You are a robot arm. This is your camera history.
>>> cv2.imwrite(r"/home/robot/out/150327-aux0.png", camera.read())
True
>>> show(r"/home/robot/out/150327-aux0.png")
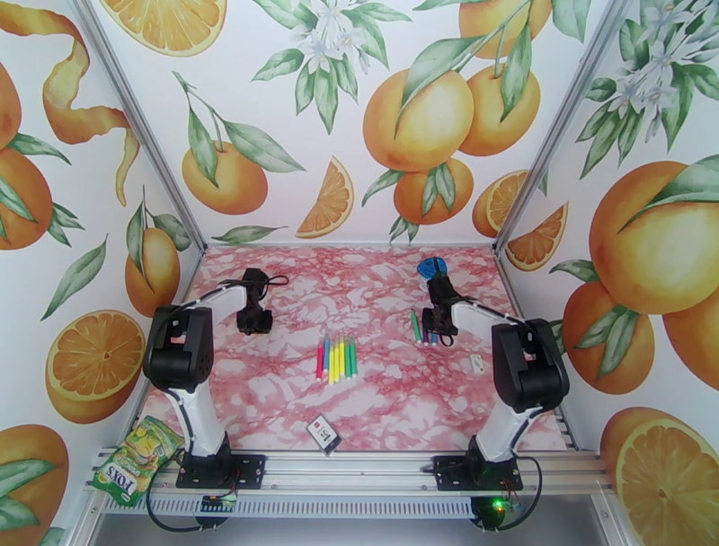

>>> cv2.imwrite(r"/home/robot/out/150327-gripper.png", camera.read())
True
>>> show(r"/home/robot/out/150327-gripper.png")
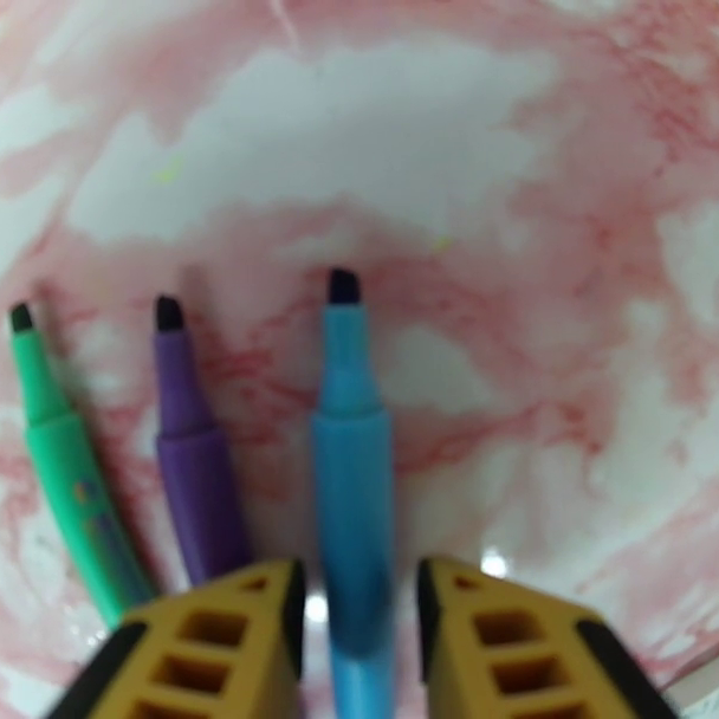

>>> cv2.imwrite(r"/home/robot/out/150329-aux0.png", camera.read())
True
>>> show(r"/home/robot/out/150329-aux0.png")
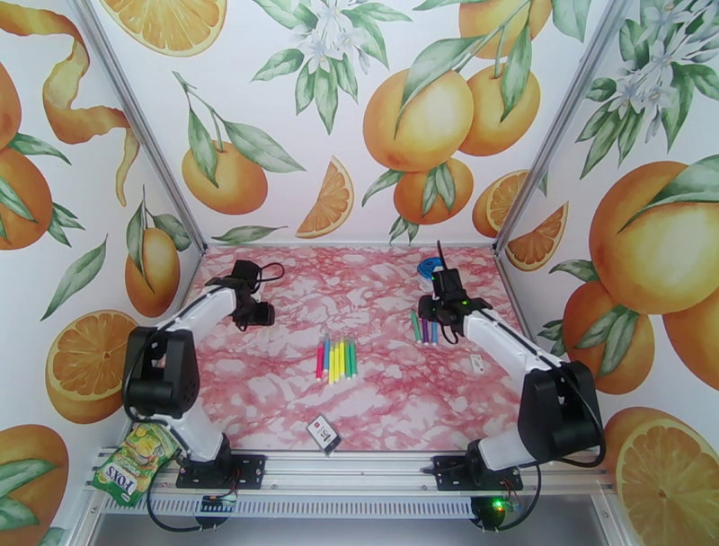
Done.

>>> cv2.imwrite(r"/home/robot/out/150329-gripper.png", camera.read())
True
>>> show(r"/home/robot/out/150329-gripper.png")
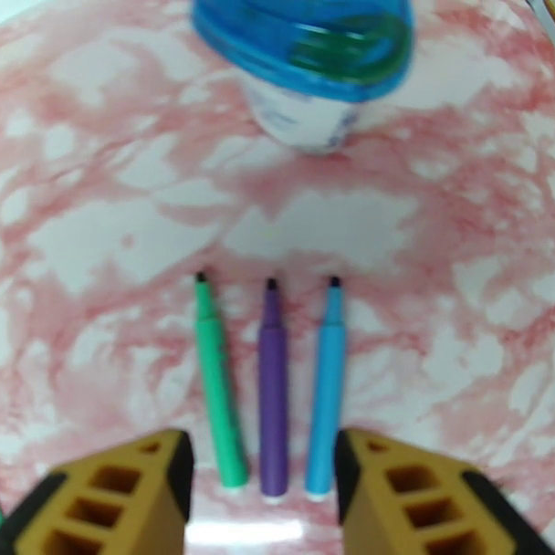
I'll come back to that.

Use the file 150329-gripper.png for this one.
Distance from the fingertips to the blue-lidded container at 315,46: 130 millimeters.
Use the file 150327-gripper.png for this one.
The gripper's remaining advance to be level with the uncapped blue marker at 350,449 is 9 millimeters.
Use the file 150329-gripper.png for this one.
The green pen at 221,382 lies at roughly 187 millimeters from the camera.
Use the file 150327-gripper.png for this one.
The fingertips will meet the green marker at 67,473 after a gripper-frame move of 64 millimeters left, 21 millimeters up and 6 millimeters forward.
